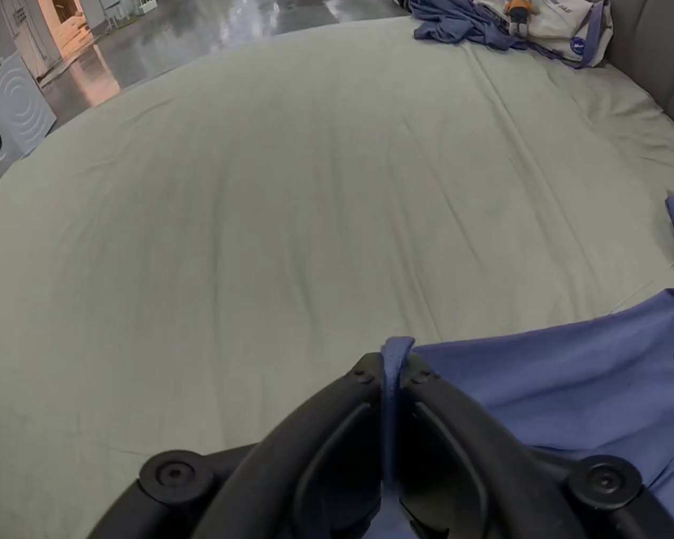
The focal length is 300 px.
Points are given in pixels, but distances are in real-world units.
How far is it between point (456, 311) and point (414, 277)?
49mm

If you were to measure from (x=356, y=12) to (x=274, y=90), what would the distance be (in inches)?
79.40

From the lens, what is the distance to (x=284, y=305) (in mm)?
278

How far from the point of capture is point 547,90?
371 mm

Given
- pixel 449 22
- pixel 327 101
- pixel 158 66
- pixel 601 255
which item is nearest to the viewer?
pixel 601 255

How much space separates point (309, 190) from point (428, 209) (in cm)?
13.4

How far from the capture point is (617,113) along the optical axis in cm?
32.5

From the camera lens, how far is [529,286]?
24.5 cm

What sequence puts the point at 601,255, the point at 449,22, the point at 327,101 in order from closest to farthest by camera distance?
the point at 601,255 < the point at 327,101 < the point at 449,22

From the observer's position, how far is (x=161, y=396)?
0.25 m

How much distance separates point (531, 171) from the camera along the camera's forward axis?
0.30 metres

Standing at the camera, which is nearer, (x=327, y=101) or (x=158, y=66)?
(x=327, y=101)

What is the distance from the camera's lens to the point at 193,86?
513 millimetres

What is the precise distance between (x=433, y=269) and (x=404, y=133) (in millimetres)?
198

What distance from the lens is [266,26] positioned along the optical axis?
176.8 cm

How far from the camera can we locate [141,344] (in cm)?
28.0

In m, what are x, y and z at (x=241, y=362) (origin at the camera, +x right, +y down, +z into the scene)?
(-0.087, 0.084, 0.260)

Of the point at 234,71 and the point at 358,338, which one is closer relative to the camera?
the point at 358,338

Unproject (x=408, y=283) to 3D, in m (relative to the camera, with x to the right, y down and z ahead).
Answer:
(0.065, 0.013, 0.269)

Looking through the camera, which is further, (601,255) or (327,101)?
(327,101)

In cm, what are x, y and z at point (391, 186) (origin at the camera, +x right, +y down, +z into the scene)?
(5.9, -9.2, 32.0)

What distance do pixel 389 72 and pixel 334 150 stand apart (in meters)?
0.22

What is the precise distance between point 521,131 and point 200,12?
3.93 m
